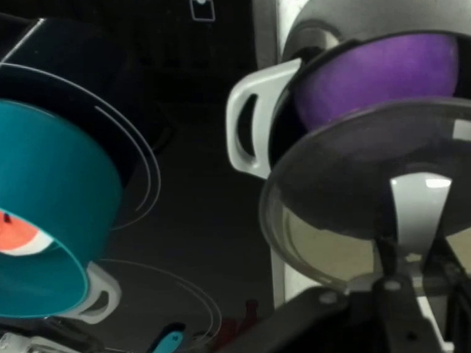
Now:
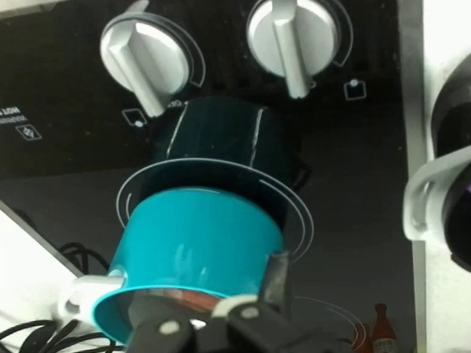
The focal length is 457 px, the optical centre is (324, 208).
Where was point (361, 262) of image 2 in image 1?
[216, 230]
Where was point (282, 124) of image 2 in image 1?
[122, 39]
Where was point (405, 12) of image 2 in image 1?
out of view
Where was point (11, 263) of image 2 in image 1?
out of view
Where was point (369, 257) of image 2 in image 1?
[224, 225]
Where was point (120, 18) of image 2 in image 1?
out of view
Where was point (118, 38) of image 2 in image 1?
out of view
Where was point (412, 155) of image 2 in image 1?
hidden
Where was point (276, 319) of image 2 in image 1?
on the gripper
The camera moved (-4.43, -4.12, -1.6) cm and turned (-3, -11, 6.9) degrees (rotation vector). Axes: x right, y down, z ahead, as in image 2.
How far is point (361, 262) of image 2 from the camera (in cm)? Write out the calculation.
Same point in image 1: (216, 230)
Lens distortion: small
Without the rotation = (216, 230) rotated by (3, 11, -6.9) degrees = (307, 213)
Shift in x = 307 - 361 = -54 px
Pixels from centre = 307 - 324 = -17 px
Depth = (focal length · move right - pixels from centre · move ahead) / shift = (457 · (-4.43) - (-17) · (-1.6)) / (-54) = (-2024.51 - 27.2) / (-54) = -2051.71 / (-54) = 38.0 cm
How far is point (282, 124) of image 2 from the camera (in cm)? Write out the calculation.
Same point in image 1: (122, 39)
Lens distortion: small
Without the rotation = (122, 39) rotated by (3, 11, -6.9) degrees = (198, 43)
Shift in x = 198 - 282 = -84 px
Pixels from centre = 198 - 324 = -126 px
Depth = (focal length · move right - pixels from centre · move ahead) / shift = (457 · (-4.43) - (-126) · (-1.6)) / (-84) = (-2024.51 - 201.6) / (-84) = -2226.11 / (-84) = 26.5 cm
